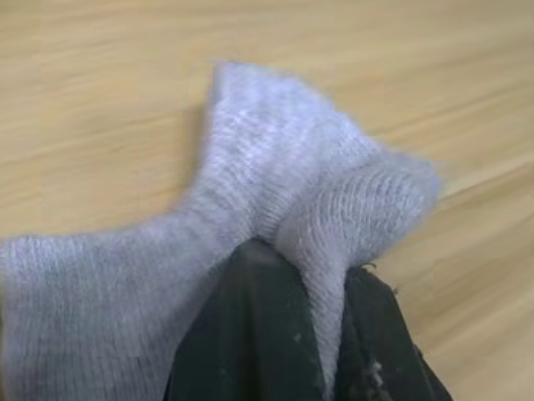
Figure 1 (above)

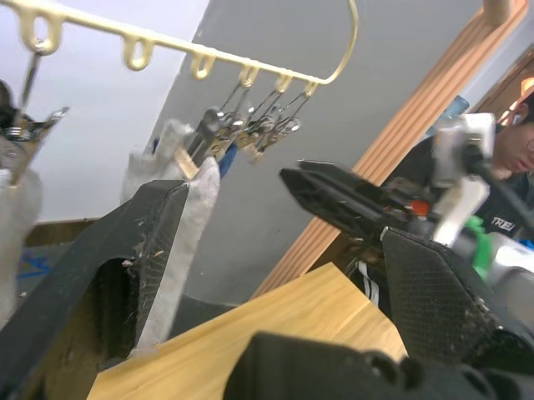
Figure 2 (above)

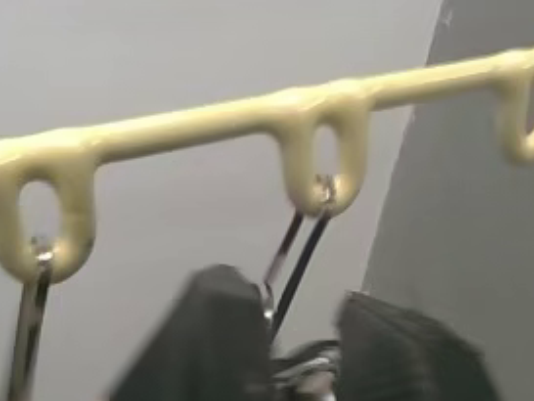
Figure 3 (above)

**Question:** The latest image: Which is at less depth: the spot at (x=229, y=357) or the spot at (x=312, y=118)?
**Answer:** the spot at (x=229, y=357)

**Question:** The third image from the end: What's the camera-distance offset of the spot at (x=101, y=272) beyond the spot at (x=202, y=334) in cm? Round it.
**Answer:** 2 centimeters

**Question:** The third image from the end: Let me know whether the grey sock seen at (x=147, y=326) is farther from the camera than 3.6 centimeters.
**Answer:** yes

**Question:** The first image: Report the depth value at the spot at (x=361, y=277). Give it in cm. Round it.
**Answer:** 8 centimeters

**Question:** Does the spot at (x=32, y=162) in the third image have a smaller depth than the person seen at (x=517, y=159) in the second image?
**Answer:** yes

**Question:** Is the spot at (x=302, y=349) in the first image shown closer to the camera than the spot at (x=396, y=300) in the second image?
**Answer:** yes

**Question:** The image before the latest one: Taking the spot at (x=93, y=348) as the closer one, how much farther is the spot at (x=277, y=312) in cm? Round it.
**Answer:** 46 centimeters

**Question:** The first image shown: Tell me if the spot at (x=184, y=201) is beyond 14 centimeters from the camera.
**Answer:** no

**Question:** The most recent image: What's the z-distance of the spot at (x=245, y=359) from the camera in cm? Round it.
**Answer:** 8 centimeters

